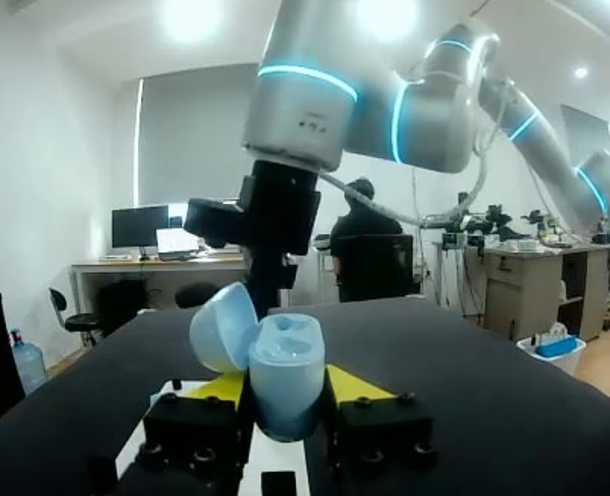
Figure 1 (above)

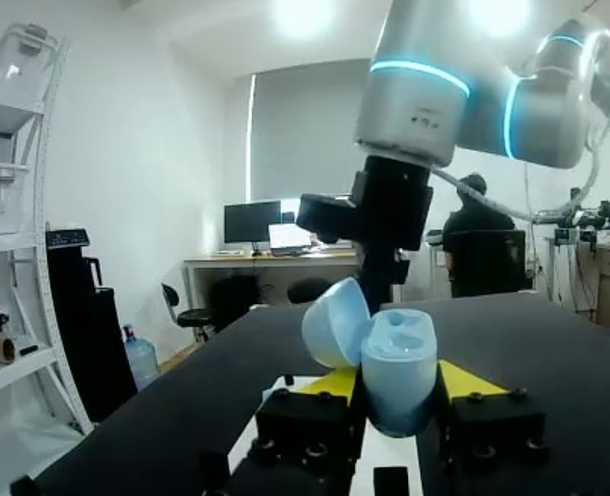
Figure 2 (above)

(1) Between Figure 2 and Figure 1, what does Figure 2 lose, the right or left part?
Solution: right
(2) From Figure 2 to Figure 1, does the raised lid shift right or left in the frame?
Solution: left
